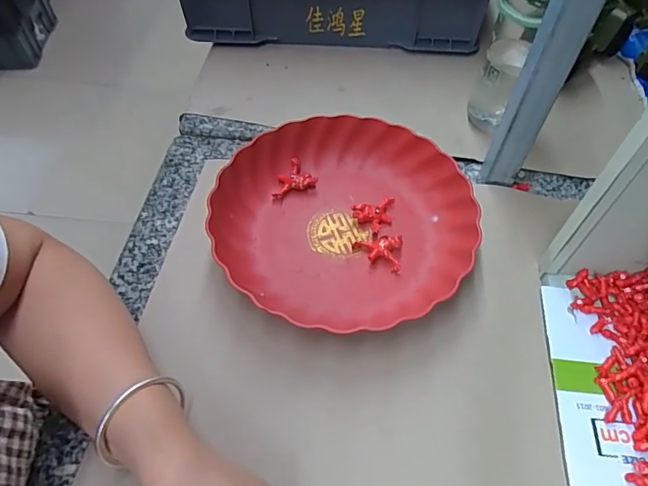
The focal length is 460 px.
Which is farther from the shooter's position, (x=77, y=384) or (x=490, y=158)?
(x=490, y=158)

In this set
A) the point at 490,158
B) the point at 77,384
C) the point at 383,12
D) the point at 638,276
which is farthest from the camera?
the point at 383,12

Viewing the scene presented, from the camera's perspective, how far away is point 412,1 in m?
0.59

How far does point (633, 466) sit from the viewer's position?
333mm

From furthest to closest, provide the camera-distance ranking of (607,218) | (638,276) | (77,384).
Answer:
1. (638,276)
2. (607,218)
3. (77,384)

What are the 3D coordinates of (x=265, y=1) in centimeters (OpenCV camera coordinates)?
(-7.6, -31.2, 59.1)

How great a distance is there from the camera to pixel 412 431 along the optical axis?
359 mm

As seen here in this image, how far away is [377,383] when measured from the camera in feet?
1.24

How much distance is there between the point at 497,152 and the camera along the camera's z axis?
473 millimetres

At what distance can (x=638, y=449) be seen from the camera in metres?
0.34

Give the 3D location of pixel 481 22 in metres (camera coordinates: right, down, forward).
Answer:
(0.214, -0.298, 0.607)

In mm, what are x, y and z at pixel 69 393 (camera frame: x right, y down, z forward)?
(-172, 101, 327)

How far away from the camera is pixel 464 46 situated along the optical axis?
640mm

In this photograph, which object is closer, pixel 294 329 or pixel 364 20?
pixel 294 329

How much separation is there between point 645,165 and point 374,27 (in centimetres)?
43.4

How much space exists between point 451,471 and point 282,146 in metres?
0.34

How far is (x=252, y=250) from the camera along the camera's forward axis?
45.6 centimetres

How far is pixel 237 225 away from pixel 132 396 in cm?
19.0

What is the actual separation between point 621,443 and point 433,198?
0.26m

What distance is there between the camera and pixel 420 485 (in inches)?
13.52

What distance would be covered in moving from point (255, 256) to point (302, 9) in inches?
14.11

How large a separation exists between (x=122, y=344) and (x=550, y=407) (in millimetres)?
322
